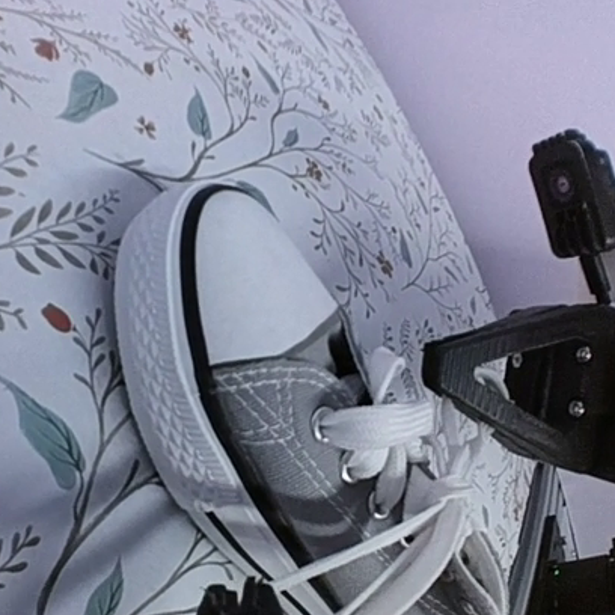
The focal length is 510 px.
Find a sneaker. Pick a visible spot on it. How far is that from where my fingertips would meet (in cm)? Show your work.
Where the fingertips would meet: pixel (239, 604), depth ≈ 9.4 cm
Sneaker: pixel (288, 440), depth ≈ 12.3 cm
Ahead = object depth - fingertip depth = 12.3 - 9.4 = 2.9 cm
Right of the fingertips ≈ 1.2 cm
Down from the fingertips ≈ -2.8 cm
Straight-line distance = sqrt(ahead^2 + right^2 + down^2) = sqrt(2.9^2 + 1.2^2 + (-2.8)^2) = 4.2 cm
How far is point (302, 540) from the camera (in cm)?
12.4
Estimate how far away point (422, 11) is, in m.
0.499
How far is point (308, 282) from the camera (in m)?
0.149
